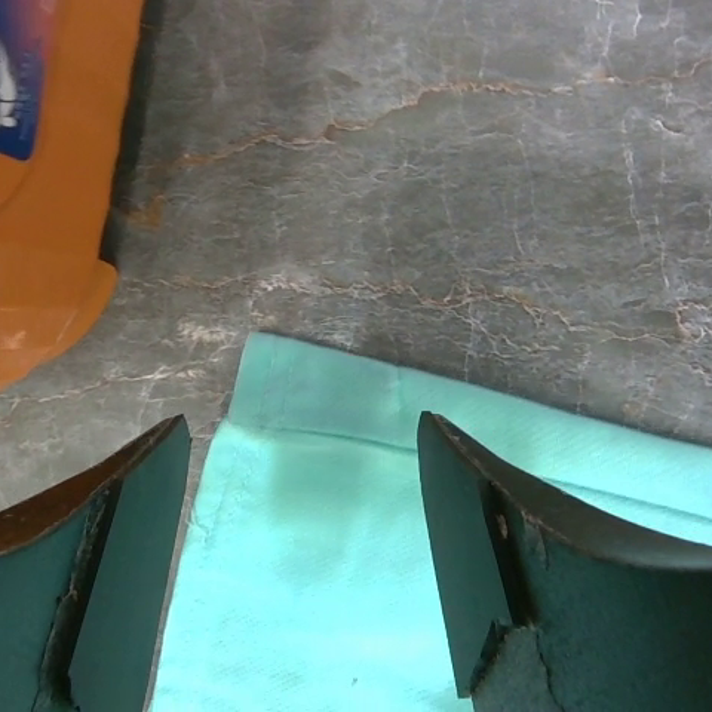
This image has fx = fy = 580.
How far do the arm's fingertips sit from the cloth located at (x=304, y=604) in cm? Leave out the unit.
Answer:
7.6
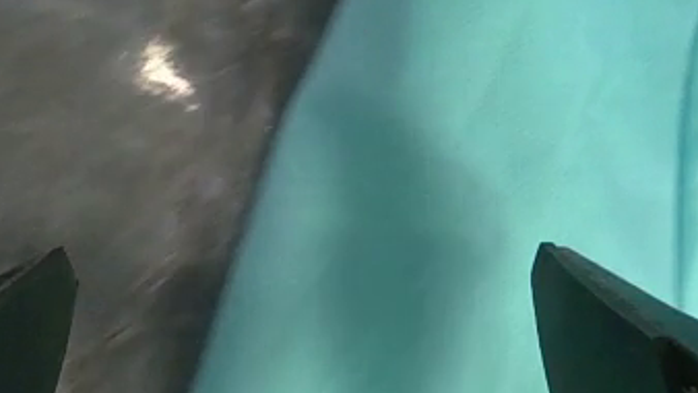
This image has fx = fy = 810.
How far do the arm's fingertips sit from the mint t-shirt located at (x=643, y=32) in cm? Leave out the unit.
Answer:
10.7
